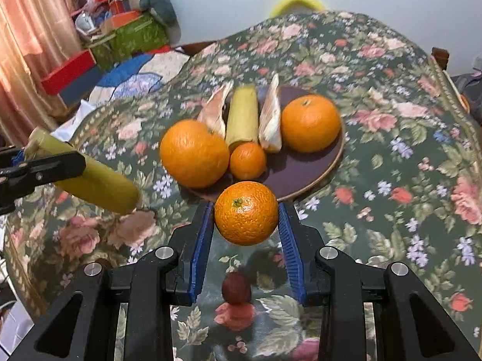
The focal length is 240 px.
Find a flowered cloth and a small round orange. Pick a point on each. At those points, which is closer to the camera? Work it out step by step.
Flowered cloth: pixel (410, 193), depth ≈ 19.2 cm
Small round orange: pixel (247, 207), depth ≈ 10.9 cm
Compare the depths: 10.9 < 19.2
Closer to the camera: small round orange
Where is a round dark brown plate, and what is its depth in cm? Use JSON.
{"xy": [292, 173], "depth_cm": 23.0}
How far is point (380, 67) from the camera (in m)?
0.366
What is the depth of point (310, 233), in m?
0.090
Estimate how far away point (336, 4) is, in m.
1.129
